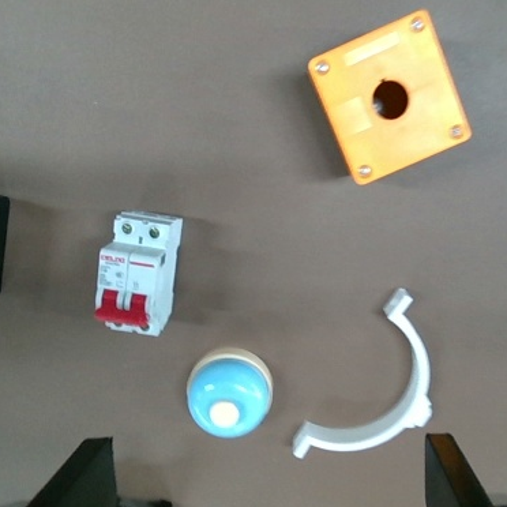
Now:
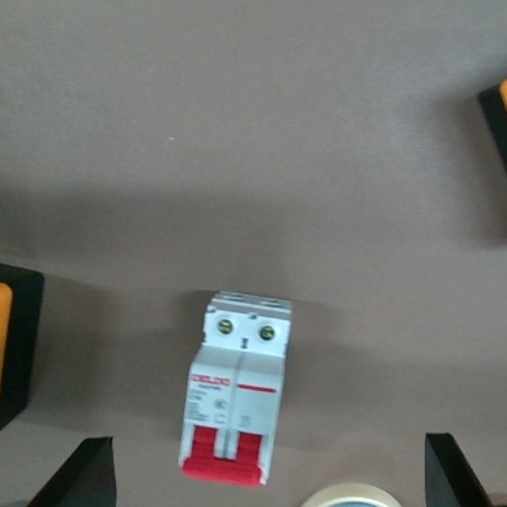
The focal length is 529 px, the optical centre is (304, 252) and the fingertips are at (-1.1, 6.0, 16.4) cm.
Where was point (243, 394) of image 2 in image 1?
[133, 268]
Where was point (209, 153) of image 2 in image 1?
[122, 113]
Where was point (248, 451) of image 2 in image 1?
[138, 305]
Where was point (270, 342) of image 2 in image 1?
[157, 239]
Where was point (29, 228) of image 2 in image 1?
out of view
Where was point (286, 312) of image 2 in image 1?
[170, 221]
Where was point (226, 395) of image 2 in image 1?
[123, 269]
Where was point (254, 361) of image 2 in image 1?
[145, 250]
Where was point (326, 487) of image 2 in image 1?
[213, 350]
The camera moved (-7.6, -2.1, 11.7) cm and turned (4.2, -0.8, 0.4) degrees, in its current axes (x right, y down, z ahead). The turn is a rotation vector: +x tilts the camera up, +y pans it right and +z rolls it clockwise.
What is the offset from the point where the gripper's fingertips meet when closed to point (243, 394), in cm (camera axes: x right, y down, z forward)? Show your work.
Match in image 1: (133, 268)
Lens distortion: small
Corrected for the turn = (133, 268) rotated by (-4.2, 0.8, -0.4) degrees = (141, 308)
Disparity in x = 141 - 243 = -102 px
Pixels from centre = 141 - 304 = -163 px
Depth = (focal length * move right - pixels from centre * move ahead) / disparity = (529 * (-7.6) - (-163) * 11.7) / (-102) = (-4020.4 - (-1907.1)) / (-102) = -2113.3 / (-102) = 20.7 cm
Right of the camera = (x - centre x) * depth / focal length = (243 - 304) * 20.7 / 529 = -2.4 cm
Down from the camera = (y - centre y) * depth / focal length = (394 - 252) * 20.7 / 529 = 5.6 cm
Offset = (right, down, depth) - fingertips = (-2.4, 5.6, 20.7) - (-1.1, 6.0, 16.4) = (-1.3, -0.4, 4.3) cm
Between the fingers? no
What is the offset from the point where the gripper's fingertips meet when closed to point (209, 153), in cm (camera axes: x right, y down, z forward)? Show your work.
Match in image 1: (122, 113)
Lens distortion: small
Corrected for the turn = (122, 113) rotated by (-4.2, 0.8, -0.4) degrees = (132, 155)
Disparity in x = 132 - 209 = -77 px
Pixels from centre = 132 - 304 = -172 px
Depth = (focal length * move right - pixels from centre * move ahead) / disparity = (529 * (-7.6) - (-172) * 11.7) / (-77) = (-4020.4 - (-2012.4)) / (-77) = -2008 / (-77) = 26.1 cm
Right of the camera = (x - centre x) * depth / focal length = (209 - 304) * 26.1 / 529 = -4.7 cm
Down from the camera = (y - centre y) * depth / focal length = (153 - 252) * 26.1 / 529 = -4.9 cm
Offset = (right, down, depth) - fingertips = (-4.7, -4.9, 26.1) - (-1.1, 6.0, 16.4) = (-3.6, -10.9, 9.7) cm
Between the fingers? no
